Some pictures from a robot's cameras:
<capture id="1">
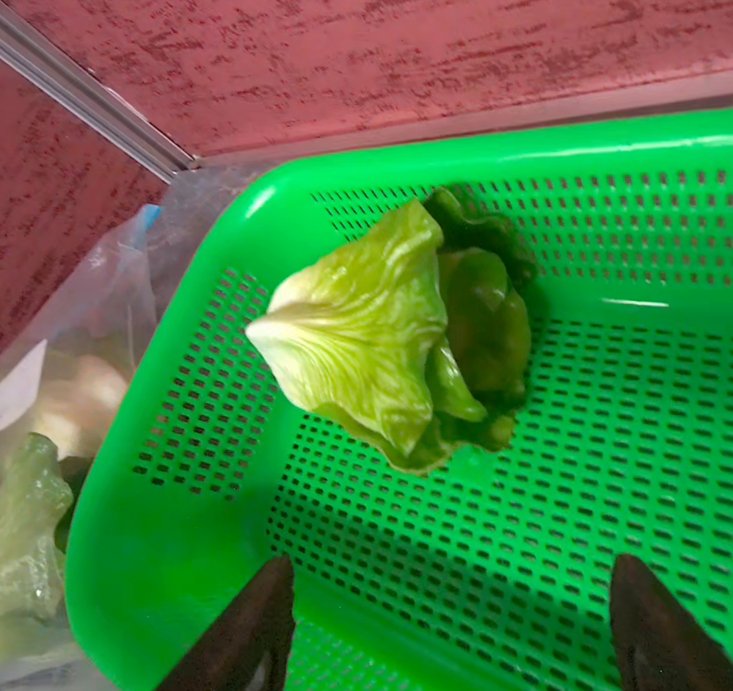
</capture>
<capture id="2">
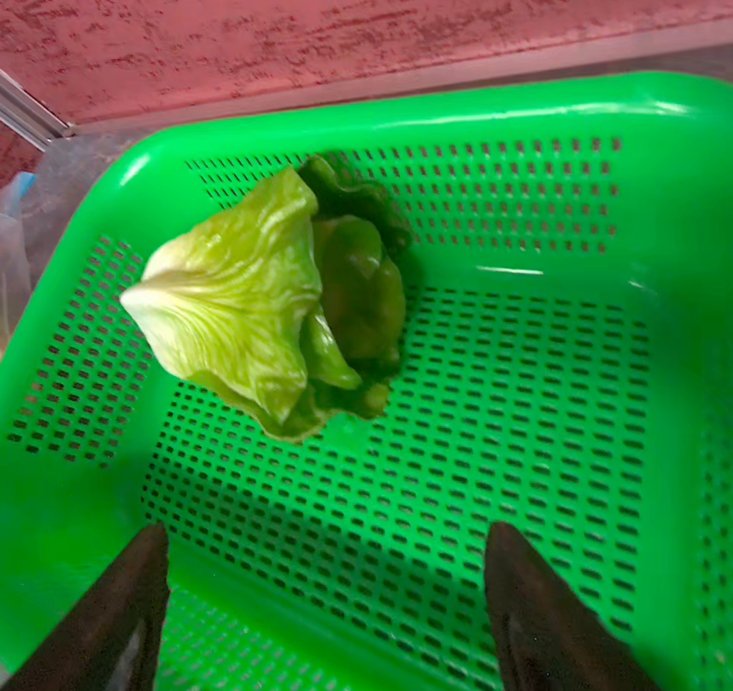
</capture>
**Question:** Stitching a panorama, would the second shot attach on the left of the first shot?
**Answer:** no

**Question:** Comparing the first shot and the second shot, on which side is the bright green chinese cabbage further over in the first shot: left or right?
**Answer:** right

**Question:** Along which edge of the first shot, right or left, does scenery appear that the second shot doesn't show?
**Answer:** left

